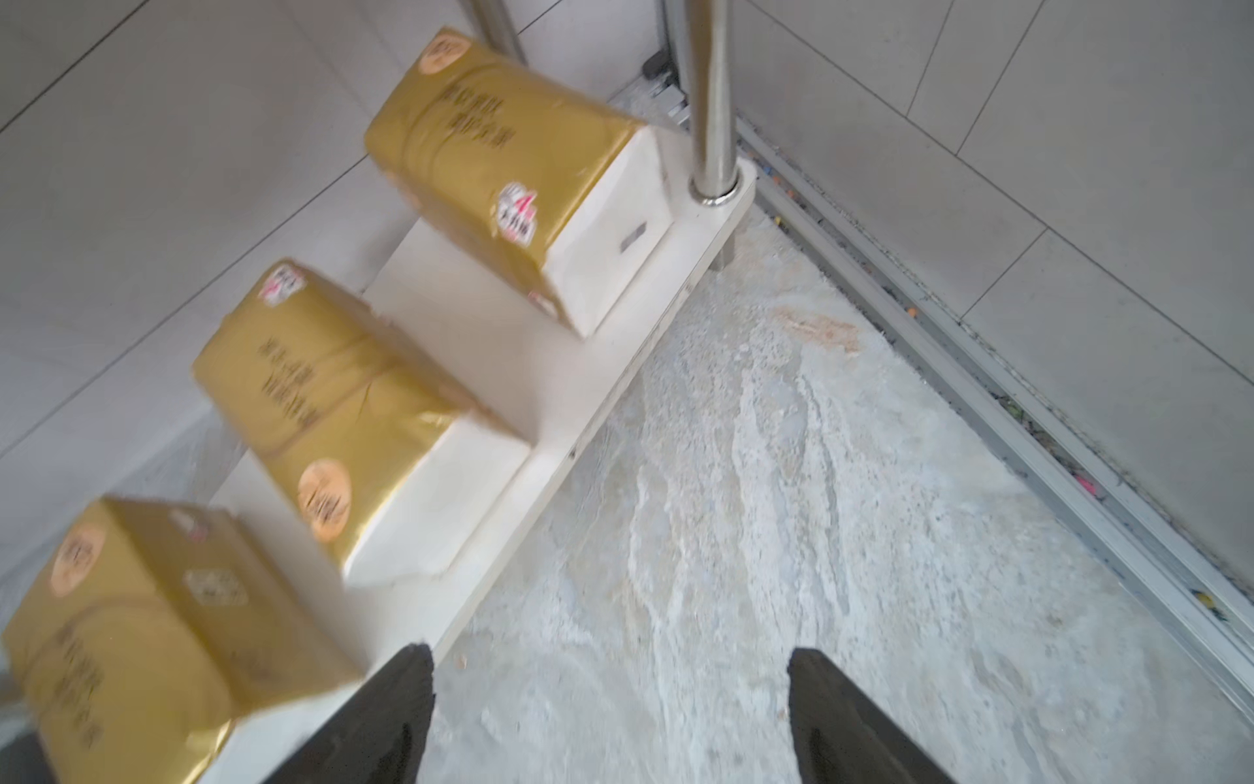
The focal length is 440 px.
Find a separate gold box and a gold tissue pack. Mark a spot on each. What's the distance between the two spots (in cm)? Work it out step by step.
Separate gold box: pixel (159, 632), depth ≈ 19.5 cm
Gold tissue pack: pixel (529, 170), depth ≈ 19.4 cm
Gap in the image plane ≈ 25.3 cm
Depth gap = 19.5 - 19.4 = 0.1 cm
Distance = √(gap in the image plane² + depth gap²) = √(25.3² + 0.1²) = 25.3 cm
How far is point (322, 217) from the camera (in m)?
0.37
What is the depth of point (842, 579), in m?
0.25
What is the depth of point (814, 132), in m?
0.34
